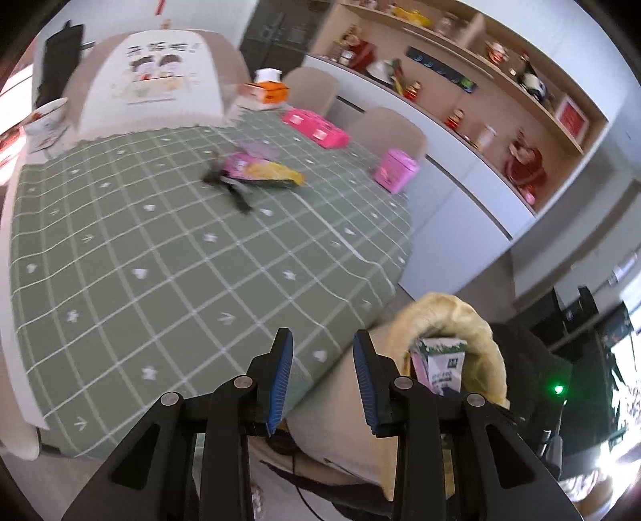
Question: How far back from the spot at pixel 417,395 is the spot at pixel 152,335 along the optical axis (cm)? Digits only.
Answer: 12

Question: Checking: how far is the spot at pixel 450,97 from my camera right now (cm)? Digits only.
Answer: 104

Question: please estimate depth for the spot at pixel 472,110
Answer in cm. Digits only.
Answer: 100

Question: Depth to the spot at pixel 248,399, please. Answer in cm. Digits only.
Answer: 7

